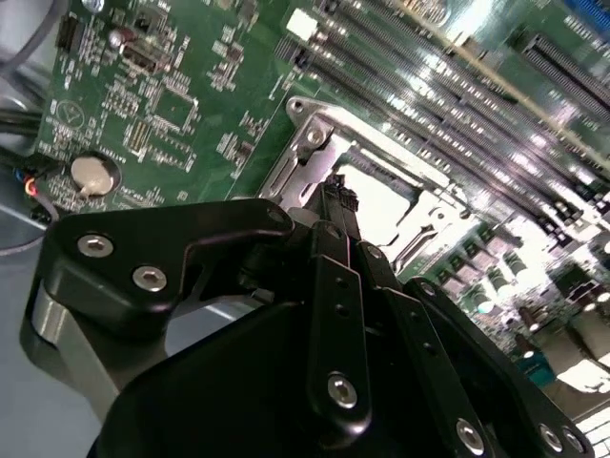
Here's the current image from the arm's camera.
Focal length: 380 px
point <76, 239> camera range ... 7.1 cm
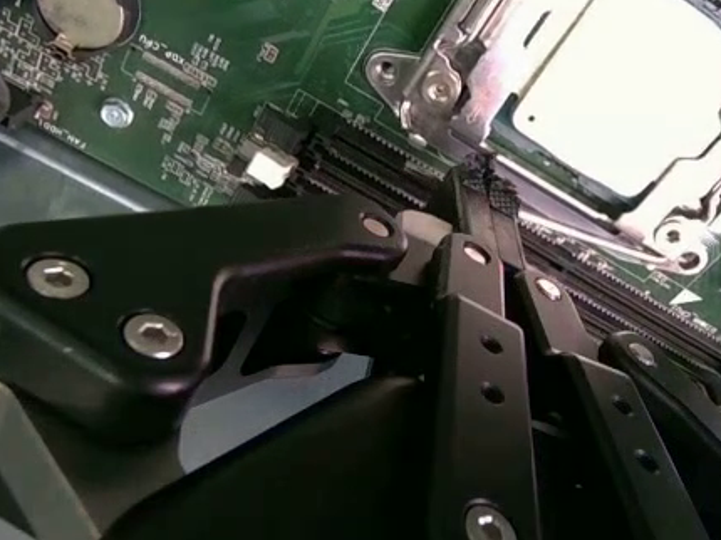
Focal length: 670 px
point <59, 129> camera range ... 17.8 cm
